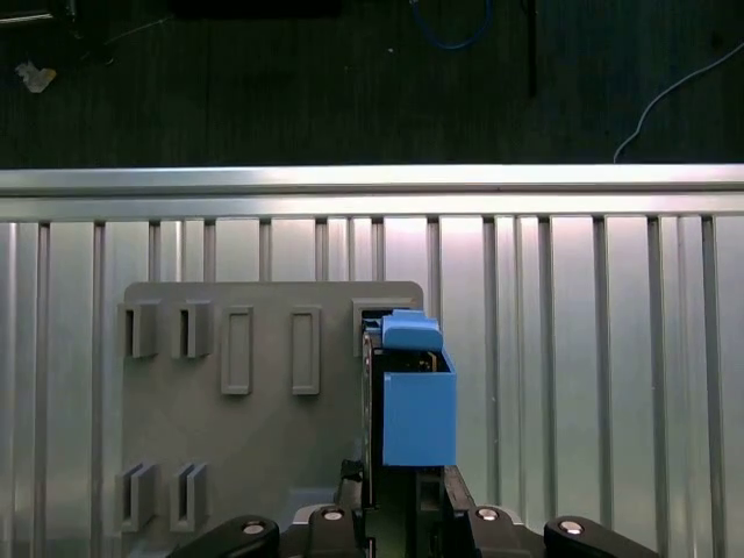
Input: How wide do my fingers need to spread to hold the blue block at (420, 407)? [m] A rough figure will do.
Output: 0.02 metres
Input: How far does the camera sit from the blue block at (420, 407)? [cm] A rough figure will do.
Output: 12 centimetres
